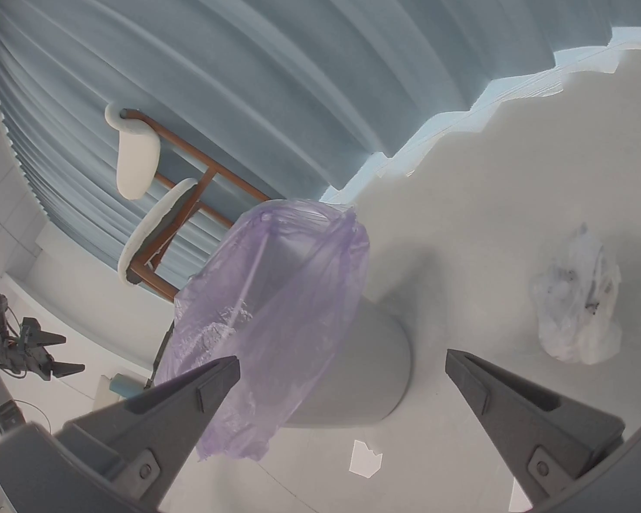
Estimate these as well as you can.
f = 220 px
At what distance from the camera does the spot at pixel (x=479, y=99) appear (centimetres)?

38 centimetres

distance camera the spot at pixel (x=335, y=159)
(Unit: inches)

25 inches

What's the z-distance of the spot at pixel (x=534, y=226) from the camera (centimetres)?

21 centimetres

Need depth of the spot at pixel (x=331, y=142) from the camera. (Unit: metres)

0.61 metres

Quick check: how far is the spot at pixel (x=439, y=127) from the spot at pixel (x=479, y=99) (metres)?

0.13 metres

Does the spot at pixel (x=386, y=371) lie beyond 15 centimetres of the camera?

Yes

